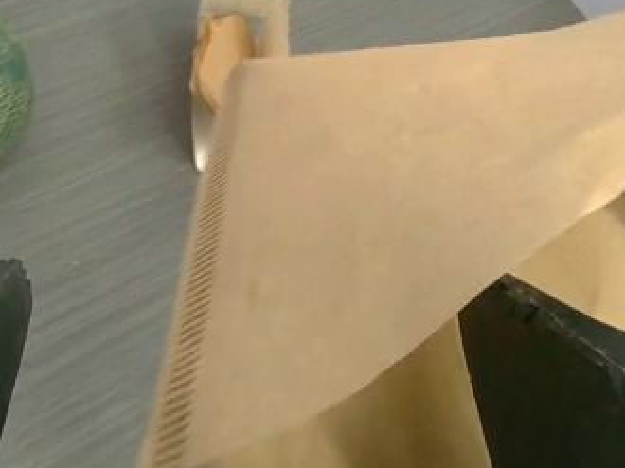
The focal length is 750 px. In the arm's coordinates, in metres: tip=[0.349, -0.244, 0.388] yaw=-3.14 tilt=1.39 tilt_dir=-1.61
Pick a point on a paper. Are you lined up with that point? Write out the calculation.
Paper: pixel (377, 184)
Where the gripper would land if it went straight down: (242, 280)
Offset right in the image ≈ 0.007 m
Offset up in the image ≈ -0.005 m, ignoring height (the point only appears above the landing spot because of the viewpoint)
Image right, in the arm's axes = (cos(yaw), sin(yaw)) = (cos(-3.14), sin(-3.14)) = (-1.000, -0.002)
Image up, in the arm's axes = (-sin(yaw), cos(yaw)) = (0.002, -1.000)
Move = offset right × image right + offset up × image up = 0.007 × (-1.000, -0.002) + (-0.005) × (0.002, -1.000) = (-0.007, 0.005) m
New position = tip + move = (0.349, -0.244) + (-0.007, 0.005) = (0.342, -0.239) m
Distance to move = √((-0.007)² + 0.005²) = 0.009 m
Lined up (within 0.02 m)? 0.009 < 0.02, so yes
